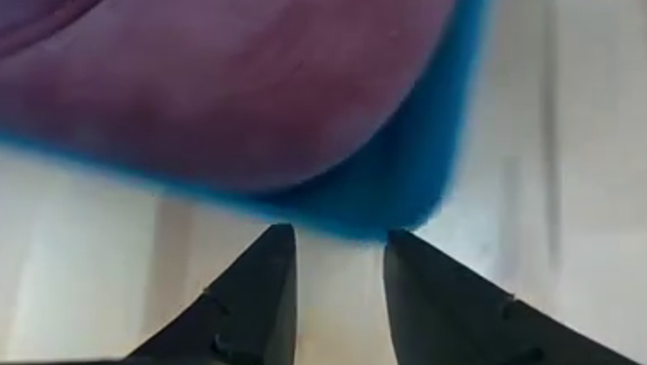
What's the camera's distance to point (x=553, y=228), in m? Around 0.179 m
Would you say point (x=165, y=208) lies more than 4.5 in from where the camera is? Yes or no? Yes
